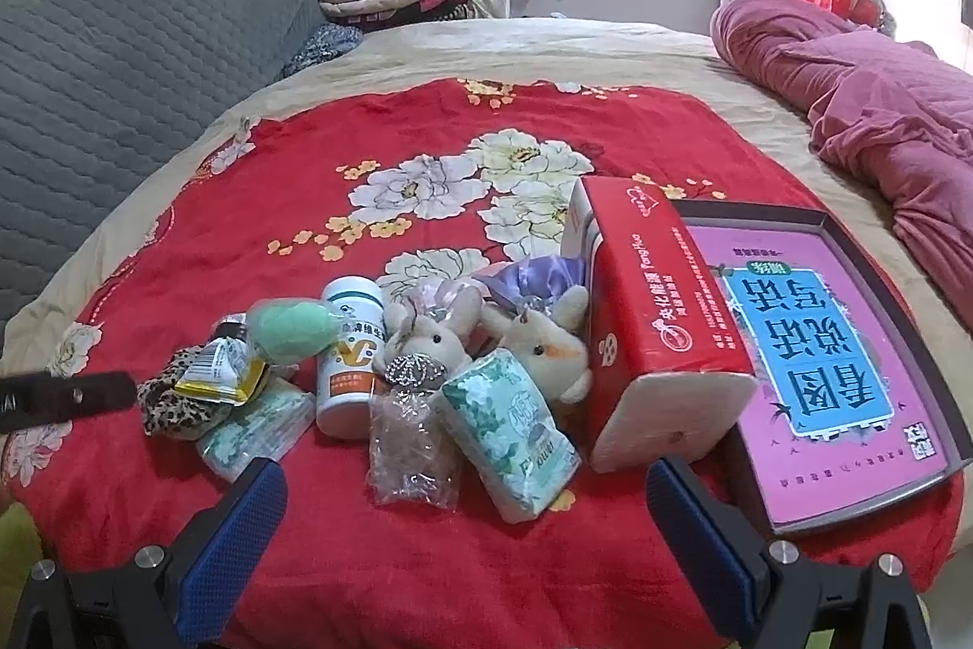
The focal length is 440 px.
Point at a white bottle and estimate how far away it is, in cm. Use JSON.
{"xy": [348, 376], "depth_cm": 24.8}
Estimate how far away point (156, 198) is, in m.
0.583
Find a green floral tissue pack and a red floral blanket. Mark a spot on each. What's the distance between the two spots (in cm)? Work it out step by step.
Green floral tissue pack: at (495, 412), depth ≈ 19.6 cm
Red floral blanket: at (451, 179), depth ≈ 47.6 cm
Difference across the image ≈ 21.1 cm
Depth difference = 47.6 - 19.6 = 28.0 cm
Straight-line distance = √(difference across the image² + depth difference²) = √(21.1² + 28.0²) = 35.1 cm
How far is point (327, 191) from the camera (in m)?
0.492
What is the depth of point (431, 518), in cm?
21.0
